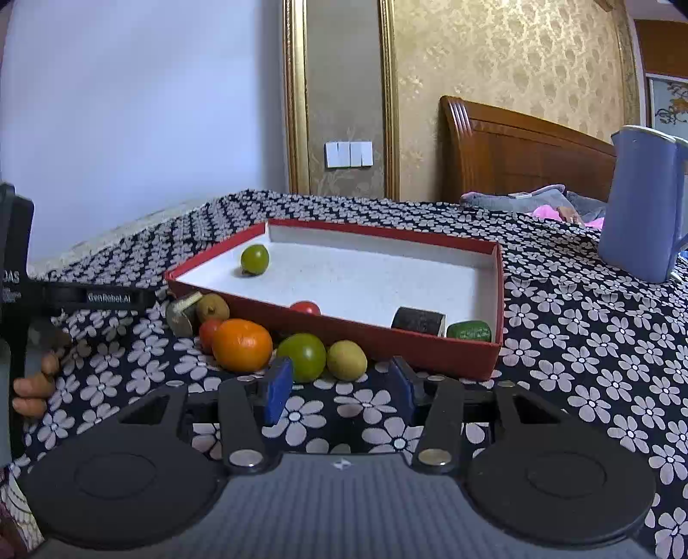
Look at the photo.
When you look at this photo, can you tell me which of the two, the yellow-green kiwi at column 346, row 360 or the white floor at column 369, row 290, is positioned farther away from the camera that took it? -> the white floor
Which object has the greater depth, the green round fruit at column 254, row 259 or the dark block at column 418, row 321? -> the green round fruit
Taking depth into account, what's the distance between the small red tomato at column 208, row 333 and point column 475, row 60? -> 1.535 m
Length of the straight line joining the brown kiwi at column 213, row 306 and the white floor at column 369, row 290? -> 0.152 m
depth of the brown kiwi at column 213, row 306 -> 0.253 m
Would you say the wooden headboard at column 516, row 145 or point column 175, row 141 is farther from the camera? -> the wooden headboard at column 516, row 145
Of the two, point column 535, row 106 and the small red tomato at column 208, row 333, which one is farther back? -> point column 535, row 106
Measure the straight-line distance from the wooden headboard at column 516, row 145 to the dark block at column 418, row 321. -> 1.415 m
